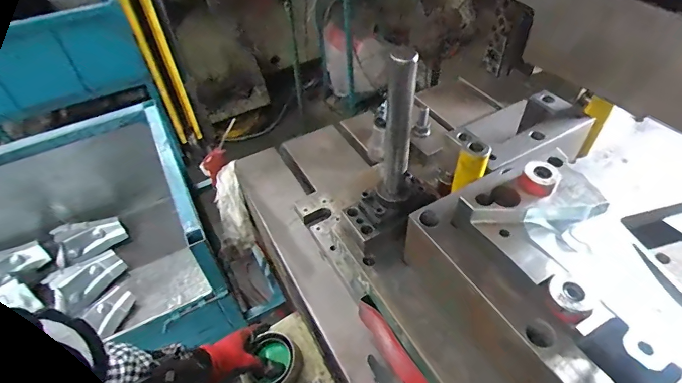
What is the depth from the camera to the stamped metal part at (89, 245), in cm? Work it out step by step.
Opposite edges: (56, 259), (128, 233)
Real size across the line of sight: about 25.0 cm
Size in pixels = sqrt((128 - 56)^2 + (259 - 233)^2) = 77 px
Focal length: about 390 px
Depth = focal length * real size / size in pixels = 390 * 25.0 / 77 = 126.6 cm
